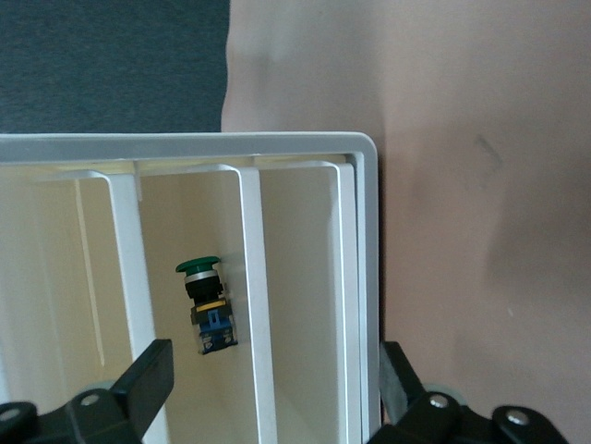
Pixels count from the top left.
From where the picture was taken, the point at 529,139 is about 15.0 centimetres away.
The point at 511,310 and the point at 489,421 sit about 7.9 centimetres from each other.
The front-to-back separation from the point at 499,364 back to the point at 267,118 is 24.8 centimetres.
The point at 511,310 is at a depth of 16.4 centimetres.
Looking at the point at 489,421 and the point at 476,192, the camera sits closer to the point at 489,421.
